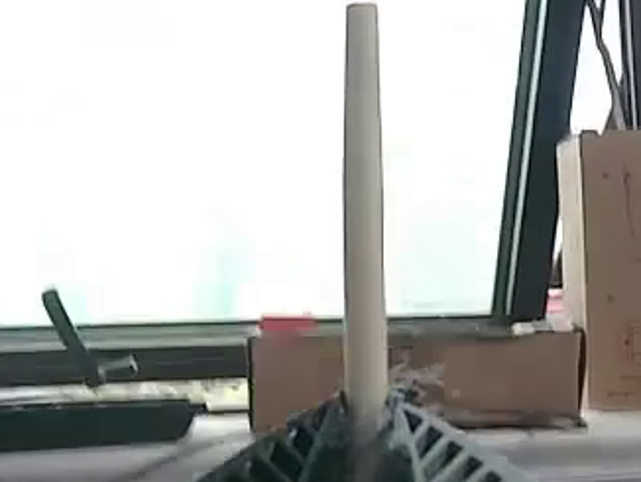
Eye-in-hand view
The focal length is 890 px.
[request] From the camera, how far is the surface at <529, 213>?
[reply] about 82.8 centimeters
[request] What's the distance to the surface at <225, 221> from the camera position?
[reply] about 78.9 centimeters
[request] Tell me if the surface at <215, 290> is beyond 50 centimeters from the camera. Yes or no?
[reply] yes
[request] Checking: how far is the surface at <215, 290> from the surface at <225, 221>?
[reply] about 6.2 centimeters
